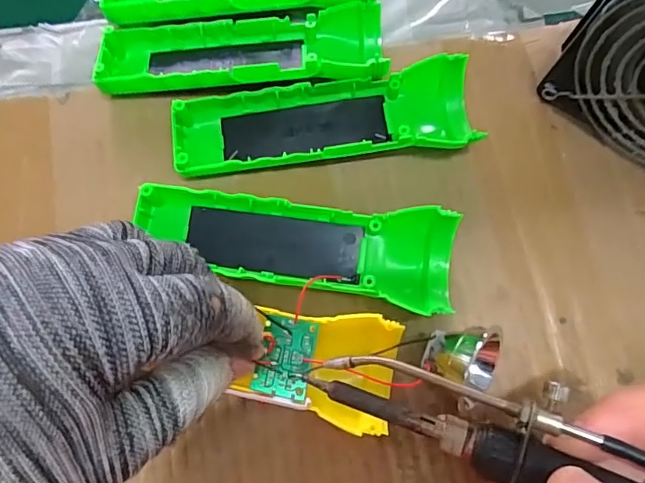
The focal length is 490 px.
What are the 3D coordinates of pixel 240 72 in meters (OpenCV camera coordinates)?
(-0.045, -0.093, 0.268)

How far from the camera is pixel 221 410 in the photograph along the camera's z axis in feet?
0.795

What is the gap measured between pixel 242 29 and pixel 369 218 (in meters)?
0.139

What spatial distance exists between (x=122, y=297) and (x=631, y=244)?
26.4 centimetres

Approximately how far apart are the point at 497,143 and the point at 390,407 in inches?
6.78

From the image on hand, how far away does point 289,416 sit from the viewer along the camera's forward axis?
24.0cm

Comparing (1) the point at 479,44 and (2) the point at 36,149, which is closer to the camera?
(2) the point at 36,149

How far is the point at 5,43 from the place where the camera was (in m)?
0.293

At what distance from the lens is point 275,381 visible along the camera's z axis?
222 millimetres

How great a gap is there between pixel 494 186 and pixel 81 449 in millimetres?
237

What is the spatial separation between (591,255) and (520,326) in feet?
0.195

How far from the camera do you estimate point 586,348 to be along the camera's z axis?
26.0 cm

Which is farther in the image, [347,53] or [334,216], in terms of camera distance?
[347,53]

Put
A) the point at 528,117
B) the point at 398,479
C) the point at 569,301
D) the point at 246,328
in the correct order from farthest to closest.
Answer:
the point at 528,117 → the point at 569,301 → the point at 398,479 → the point at 246,328

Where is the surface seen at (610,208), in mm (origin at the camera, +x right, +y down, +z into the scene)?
(160, -18, 281)

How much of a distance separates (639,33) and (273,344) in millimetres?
217

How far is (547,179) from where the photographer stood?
11.19 inches

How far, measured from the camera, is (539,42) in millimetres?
306

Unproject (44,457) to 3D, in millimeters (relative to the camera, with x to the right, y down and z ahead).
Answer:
(-75, 58, 129)

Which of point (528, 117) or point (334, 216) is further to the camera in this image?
point (528, 117)

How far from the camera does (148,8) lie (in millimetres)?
289

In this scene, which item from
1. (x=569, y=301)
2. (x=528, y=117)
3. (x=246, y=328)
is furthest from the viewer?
(x=528, y=117)

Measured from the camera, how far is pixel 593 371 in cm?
25.7
